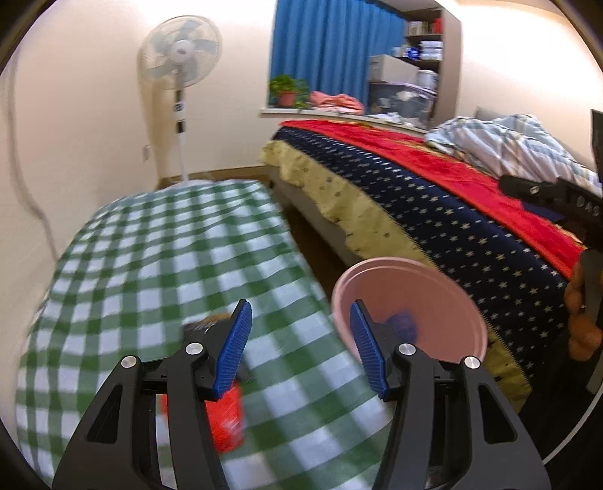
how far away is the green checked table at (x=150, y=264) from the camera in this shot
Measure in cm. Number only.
30.2
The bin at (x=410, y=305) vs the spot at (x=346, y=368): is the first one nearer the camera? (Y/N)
N
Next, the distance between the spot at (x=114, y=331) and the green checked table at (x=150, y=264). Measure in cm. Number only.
12.8
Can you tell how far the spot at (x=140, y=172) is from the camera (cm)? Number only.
92.2
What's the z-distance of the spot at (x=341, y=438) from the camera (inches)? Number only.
5.7
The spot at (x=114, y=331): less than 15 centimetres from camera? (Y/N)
N
